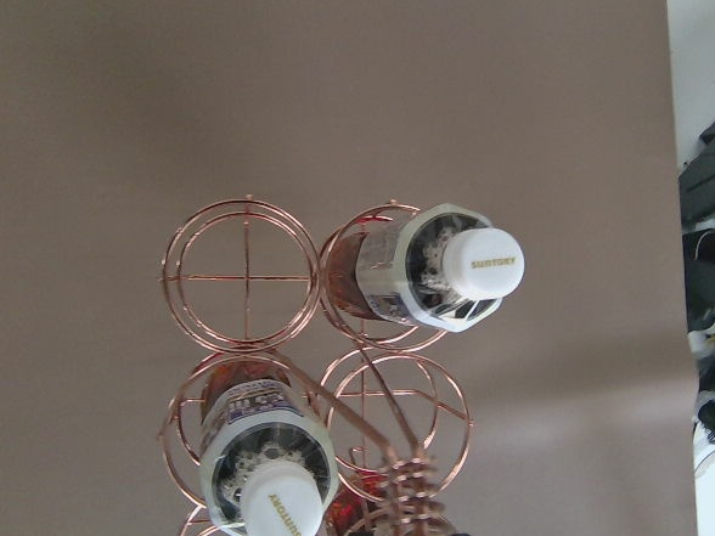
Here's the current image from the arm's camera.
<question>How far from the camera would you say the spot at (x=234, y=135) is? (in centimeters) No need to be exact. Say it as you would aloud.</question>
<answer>Fifty-one centimetres</answer>
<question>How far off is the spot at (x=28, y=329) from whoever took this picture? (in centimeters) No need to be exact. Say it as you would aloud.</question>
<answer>Forty-eight centimetres</answer>
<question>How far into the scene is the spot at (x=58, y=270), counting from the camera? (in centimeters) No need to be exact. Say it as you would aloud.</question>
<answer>Forty-eight centimetres</answer>
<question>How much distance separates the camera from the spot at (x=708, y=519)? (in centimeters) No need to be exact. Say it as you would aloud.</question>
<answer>Eighty-seven centimetres</answer>
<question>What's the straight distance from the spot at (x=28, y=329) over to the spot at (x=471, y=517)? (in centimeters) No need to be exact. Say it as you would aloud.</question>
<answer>Fifty centimetres</answer>
